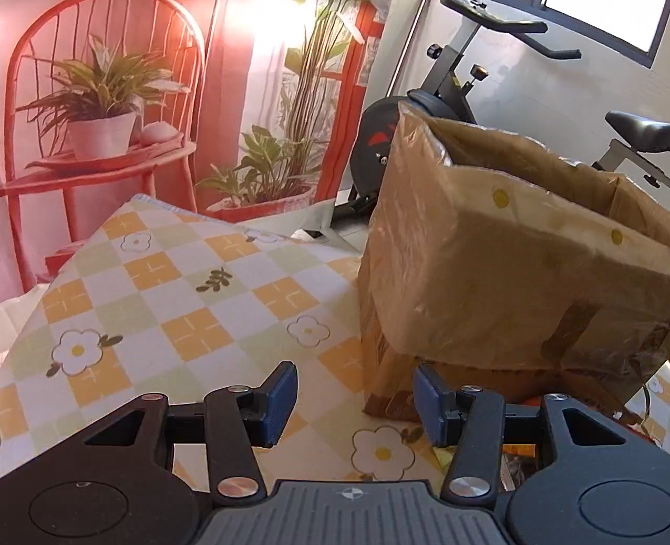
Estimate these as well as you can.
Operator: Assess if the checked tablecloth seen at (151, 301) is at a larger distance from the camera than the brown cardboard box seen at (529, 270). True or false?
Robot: True
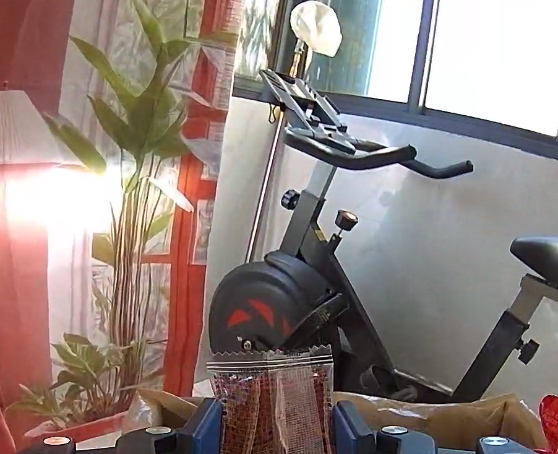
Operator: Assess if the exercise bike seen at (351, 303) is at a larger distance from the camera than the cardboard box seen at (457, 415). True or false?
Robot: True
